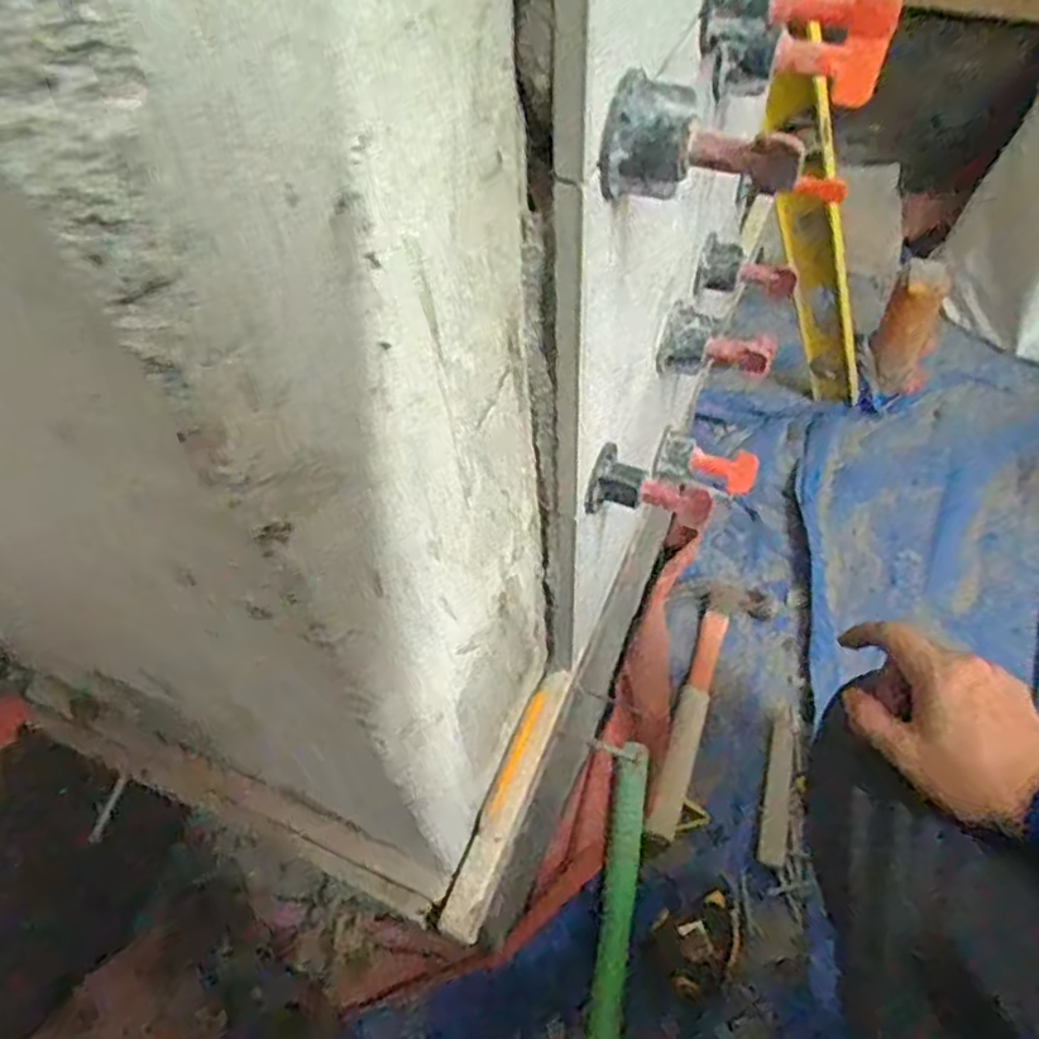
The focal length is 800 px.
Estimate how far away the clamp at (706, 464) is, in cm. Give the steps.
Edges: (658, 450), (757, 479)
Physical size ≈ 6.4 cm
Size in the image = √((757 - 658)² + (479 - 450)²) = 103 px
Distance = focal length · physical size / size in the image = 800 · 6.4 / 103 = 49.7 cm
